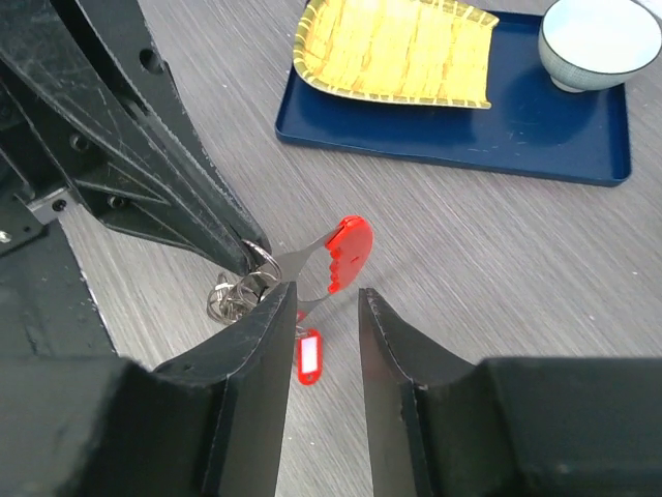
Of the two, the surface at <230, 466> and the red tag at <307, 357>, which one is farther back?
red tag at <307, 357>

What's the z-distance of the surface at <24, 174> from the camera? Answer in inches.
6.3

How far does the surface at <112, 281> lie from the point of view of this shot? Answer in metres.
0.375

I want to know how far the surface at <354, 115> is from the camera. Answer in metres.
0.432

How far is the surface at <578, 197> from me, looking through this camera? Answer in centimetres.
39.6

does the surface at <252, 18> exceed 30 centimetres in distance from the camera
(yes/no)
Yes.

